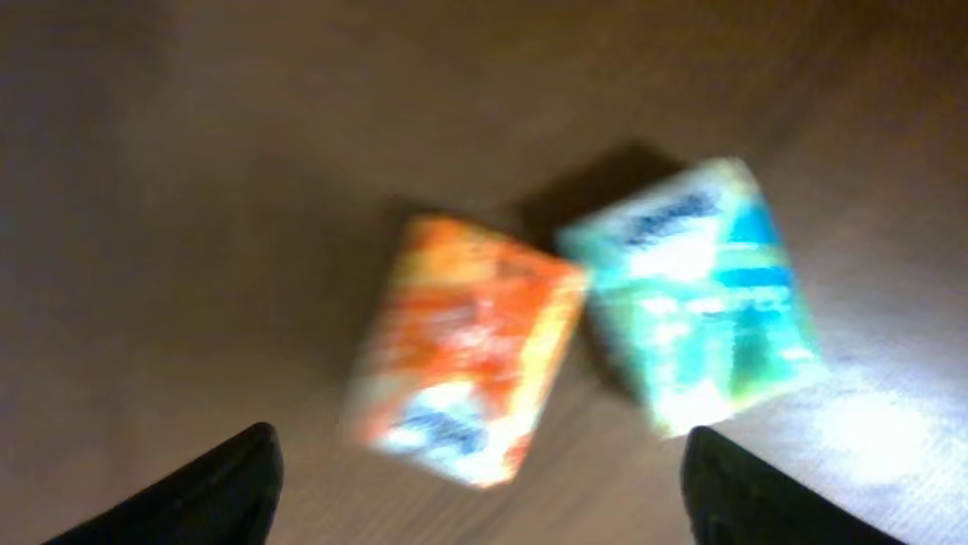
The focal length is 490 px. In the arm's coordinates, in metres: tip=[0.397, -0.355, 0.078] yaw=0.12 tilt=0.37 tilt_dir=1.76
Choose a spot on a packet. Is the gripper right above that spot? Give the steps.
Packet: pixel (462, 358)
Going straight down, the gripper lands at: (485, 365)
Gap right in the picture ≈ -0.008 m
Gap up in the picture ≈ 0.003 m
Picture right, in the arm's axes = (cos(yaw), sin(yaw)) = (cos(0.12), sin(0.12)) = (0.993, 0.120)
Picture up, in the arm's axes = (-sin(yaw), cos(yaw)) = (-0.120, 0.993)
Move = gap right × picture right + gap up × picture up = -0.008 × (0.993, 0.120) + 0.003 × (-0.120, 0.993) = (-0.008, 0.002) m
Target = tip + move = (0.397, -0.355) + (-0.008, 0.002) = (0.389, -0.353) m
Length of the move = √((-0.008)² + 0.002²) = 0.008 m
Lined up (within 0.02 m)? 0.008 < 0.02, so yes
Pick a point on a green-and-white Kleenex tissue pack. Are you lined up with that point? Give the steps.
Green-and-white Kleenex tissue pack: pixel (701, 318)
Going straight down, the gripper lands at: (485, 365)
Gap right in the picture ≈ 0.068 m
Gap up in the picture ≈ 0.017 m
Picture right, in the arm's axes = (cos(yaw), sin(yaw)) = (cos(0.12), sin(0.12)) = (0.993, 0.120)
Picture up, in the arm's axes = (-sin(yaw), cos(yaw)) = (-0.120, 0.993)
Move = gap right × picture right + gap up × picture up = 0.068 × (0.993, 0.120) + 0.017 × (-0.120, 0.993) = (0.065, 0.025) m
Target = tip + move = (0.397, -0.355) + (0.065, 0.025) = (0.462, -0.330) m
Length of the move = √(0.065² + 0.025²) = 0.070 m
Lined up (within 0.02 m)? 0.070 ≥ 0.02, so no
